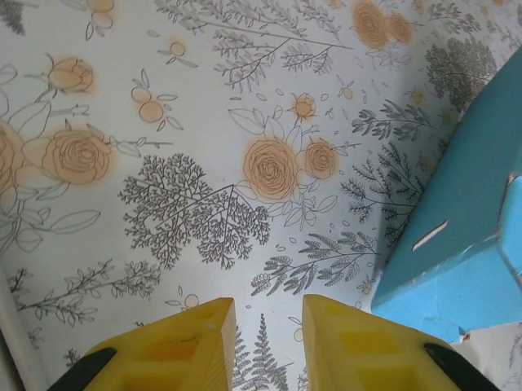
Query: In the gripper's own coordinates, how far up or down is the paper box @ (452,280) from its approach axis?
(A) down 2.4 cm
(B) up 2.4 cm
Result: A
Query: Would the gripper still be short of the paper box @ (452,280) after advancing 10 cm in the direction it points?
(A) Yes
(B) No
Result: B
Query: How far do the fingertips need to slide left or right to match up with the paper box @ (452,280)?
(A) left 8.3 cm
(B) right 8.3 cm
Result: B
